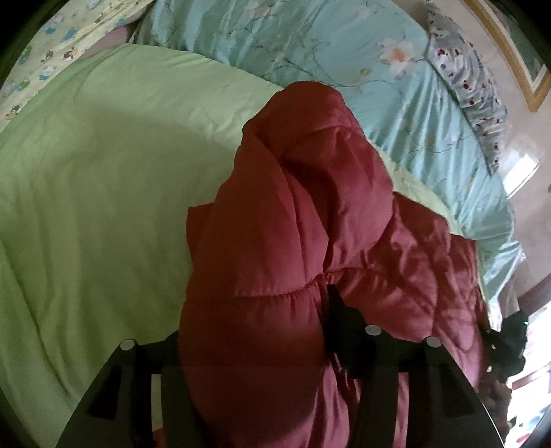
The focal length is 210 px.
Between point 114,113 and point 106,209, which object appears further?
point 114,113

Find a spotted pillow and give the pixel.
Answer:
(465, 86)

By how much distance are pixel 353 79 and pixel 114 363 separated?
22.76 inches

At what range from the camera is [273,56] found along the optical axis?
0.389m

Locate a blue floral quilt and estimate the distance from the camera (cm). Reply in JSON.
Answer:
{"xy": [310, 52], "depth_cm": 37.4}

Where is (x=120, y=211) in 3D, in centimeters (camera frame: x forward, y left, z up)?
(17.6, 15.8, 1.9)

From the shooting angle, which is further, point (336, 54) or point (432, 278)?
point (336, 54)

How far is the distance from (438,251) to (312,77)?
0.468 meters

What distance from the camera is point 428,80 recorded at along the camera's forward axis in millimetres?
337

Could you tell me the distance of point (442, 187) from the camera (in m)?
0.604

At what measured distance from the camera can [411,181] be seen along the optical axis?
567 mm

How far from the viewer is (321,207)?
0.431 feet

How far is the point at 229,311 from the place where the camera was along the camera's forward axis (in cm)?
8.0

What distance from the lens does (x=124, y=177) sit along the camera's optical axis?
0.193 meters

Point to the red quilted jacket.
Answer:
(276, 241)

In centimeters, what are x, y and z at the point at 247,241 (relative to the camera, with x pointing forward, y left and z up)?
(9.5, 1.3, -0.5)

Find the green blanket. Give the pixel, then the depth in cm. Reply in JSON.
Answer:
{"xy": [103, 207], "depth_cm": 16.7}

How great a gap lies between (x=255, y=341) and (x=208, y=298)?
1.06 inches

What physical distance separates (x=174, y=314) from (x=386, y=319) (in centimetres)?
17.3

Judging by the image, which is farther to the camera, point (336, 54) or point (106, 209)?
point (336, 54)

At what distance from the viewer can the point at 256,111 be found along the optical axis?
1.146 feet
